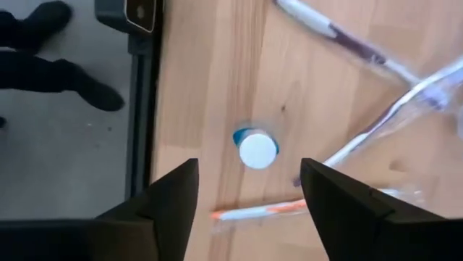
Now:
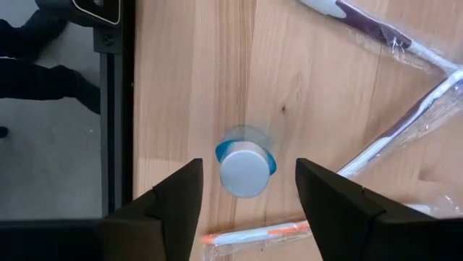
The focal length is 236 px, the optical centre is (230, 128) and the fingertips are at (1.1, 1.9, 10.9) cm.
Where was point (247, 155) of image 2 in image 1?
[260, 139]
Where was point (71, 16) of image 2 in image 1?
[117, 26]
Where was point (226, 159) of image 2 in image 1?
[243, 142]
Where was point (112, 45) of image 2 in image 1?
[144, 49]
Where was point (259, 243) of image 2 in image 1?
[258, 219]
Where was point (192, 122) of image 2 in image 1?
[207, 116]
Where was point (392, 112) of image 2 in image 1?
[369, 114]
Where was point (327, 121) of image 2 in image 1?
[318, 119]
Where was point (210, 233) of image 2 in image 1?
[218, 210]
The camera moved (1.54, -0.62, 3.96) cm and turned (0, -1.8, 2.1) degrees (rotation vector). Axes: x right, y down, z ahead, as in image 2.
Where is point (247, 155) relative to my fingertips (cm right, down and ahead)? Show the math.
Same point in image 1: (260, 139)
Lens distortion: small
With the camera's turn undone = (260, 139) rotated by (0, 1.8, -2.1) degrees = (268, 138)
Shift in x = 268 - 247 = 21 px
Pixels from centre = 268 - 230 = 38 px
Depth = (focal length * move right - pixels from centre * move ahead) / shift = (236 * 1.54 - 38 * 3.96) / 21 = (363.44 - 150.48) / 21 = 212.96 / 21 = 10.1 cm
Right of the camera = (x - centre x) * depth / focal length = (247 - 230) * 10.1 / 236 = 0.7 cm
Down from the camera = (y - centre y) * depth / focal length = (155 - 128) * 10.1 / 236 = 1.2 cm
From the fingertips = (right, down, depth) - fingertips = (0.7, 1.2, 10.1) - (1.1, 1.9, 10.9) = (-0.4, -0.7, -0.8) cm
Between the fingers? yes
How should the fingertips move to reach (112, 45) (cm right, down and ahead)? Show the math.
Same point in image 1: (144, 49)
Lens distortion: small
With the camera's turn undone = (144, 49) rotated by (0, 1.8, -2.1) degrees = (150, 53)
Shift in x = 150 - 112 = 38 px
Pixels from centre = 150 - 230 = -80 px
Depth = (focal length * move right - pixels from centre * move ahead) / shift = (236 * 1.54 - (-80) * 3.96) / 38 = (363.44 - (-316.8)) / 38 = 680.24 / 38 = 17.9 cm
Right of the camera: about -9.1 cm
Down from the camera: about -6.4 cm
From the fingertips = (right, down, depth) - fingertips = (-9.1, -6.4, 17.9) - (1.1, 1.9, 10.9) = (-10.2, -8.3, 7.0) cm
Between the fingers? no
